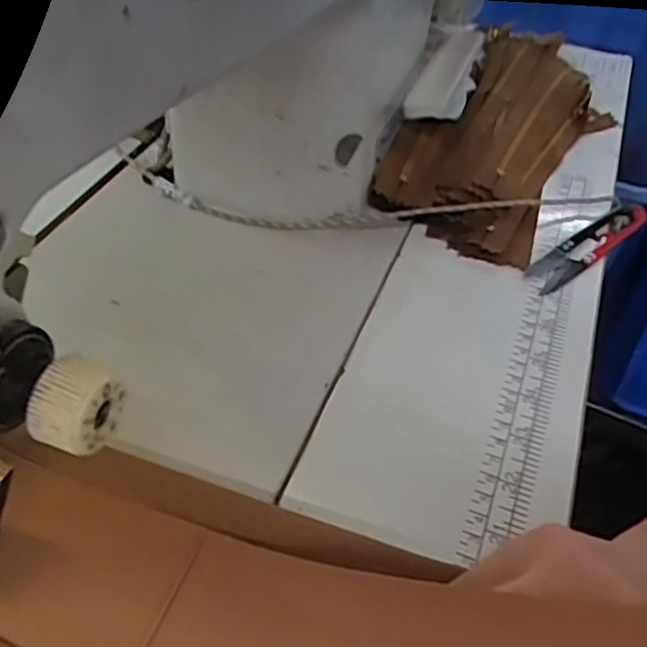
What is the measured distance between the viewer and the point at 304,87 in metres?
0.337

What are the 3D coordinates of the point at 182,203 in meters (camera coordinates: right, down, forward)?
(-0.082, -0.070, 0.404)

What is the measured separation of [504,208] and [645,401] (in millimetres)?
336

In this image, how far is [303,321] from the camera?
349 mm

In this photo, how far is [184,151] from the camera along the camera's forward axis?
395 mm

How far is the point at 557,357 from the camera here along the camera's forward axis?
0.344 meters

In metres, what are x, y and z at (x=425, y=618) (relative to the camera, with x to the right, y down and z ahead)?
(0.030, 0.088, 0.206)

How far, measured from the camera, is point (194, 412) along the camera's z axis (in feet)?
1.011

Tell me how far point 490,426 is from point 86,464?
0.568ft

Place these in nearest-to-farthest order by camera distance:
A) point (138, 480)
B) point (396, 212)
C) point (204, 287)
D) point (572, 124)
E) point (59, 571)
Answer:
1. point (59, 571)
2. point (138, 480)
3. point (204, 287)
4. point (396, 212)
5. point (572, 124)

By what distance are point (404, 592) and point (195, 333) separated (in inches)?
6.92

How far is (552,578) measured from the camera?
20.6cm

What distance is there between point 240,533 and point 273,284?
0.146 meters

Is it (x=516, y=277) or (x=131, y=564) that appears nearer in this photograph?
(x=131, y=564)

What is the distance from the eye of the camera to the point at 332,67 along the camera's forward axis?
1.095 ft

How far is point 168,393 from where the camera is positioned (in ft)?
1.033

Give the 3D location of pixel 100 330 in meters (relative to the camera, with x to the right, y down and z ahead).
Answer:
(-0.108, 0.003, 0.334)

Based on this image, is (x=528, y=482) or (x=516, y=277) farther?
(x=516, y=277)

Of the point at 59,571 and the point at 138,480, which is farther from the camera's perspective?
the point at 138,480

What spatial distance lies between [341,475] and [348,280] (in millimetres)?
122

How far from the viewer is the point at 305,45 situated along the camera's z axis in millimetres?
325

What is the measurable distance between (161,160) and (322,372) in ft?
0.585

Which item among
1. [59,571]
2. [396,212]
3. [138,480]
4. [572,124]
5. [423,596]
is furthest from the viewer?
[572,124]
